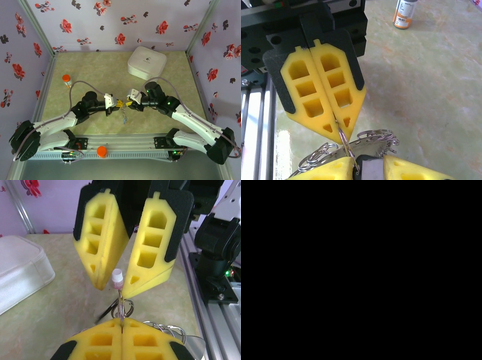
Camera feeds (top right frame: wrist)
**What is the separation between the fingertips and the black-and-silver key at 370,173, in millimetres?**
About 6 millimetres.

